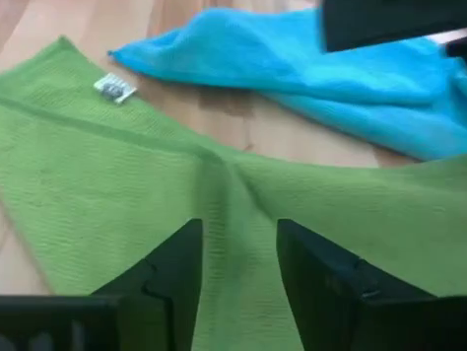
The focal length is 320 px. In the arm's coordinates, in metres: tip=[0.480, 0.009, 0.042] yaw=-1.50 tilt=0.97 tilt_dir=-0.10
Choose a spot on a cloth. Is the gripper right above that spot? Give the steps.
Cloth: at (106, 174)
Where the gripper would land: (203, 277)
Offset right in the picture ≈ -0.055 m
Offset up in the picture ≈ 0.051 m
Picture right, in the arm's axes = (cos(yaw), sin(yaw)) = (cos(-1.50), sin(-1.50)) = (0.071, -0.997)
Picture up, in the arm's axes = (-sin(yaw), cos(yaw)) = (0.997, 0.071)
Move = offset right × picture right + offset up × picture up = -0.055 × (0.071, -0.997) + 0.051 × (0.997, 0.071) = (0.047, 0.058) m
Target = tip + move = (0.480, 0.009) + (0.047, 0.058) = (0.527, 0.067) m
Length of the move = √(0.047² + 0.058²) = 0.075 m
Lined up (within 0.02 m)? 0.075 ≥ 0.02, so no
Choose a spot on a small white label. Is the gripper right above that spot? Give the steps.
Small white label: at (111, 86)
Where the gripper would land: (203, 277)
Offset right in the picture ≈ -0.062 m
Offset up in the picture ≈ 0.114 m
Picture right, in the arm's axes = (cos(yaw), sin(yaw)) = (cos(-1.50), sin(-1.50)) = (0.071, -0.997)
Picture up, in the arm's axes = (-sin(yaw), cos(yaw)) = (0.997, 0.071)
Move = offset right × picture right + offset up × picture up = -0.062 × (0.071, -0.997) + 0.114 × (0.997, 0.071) = (0.109, 0.070) m
Target = tip + move = (0.480, 0.009) + (0.109, 0.070) = (0.589, 0.079) m
Length of the move = √(0.109² + 0.070²) = 0.130 m
Lined up (within 0.02 m)? 0.130 ≥ 0.02, so no
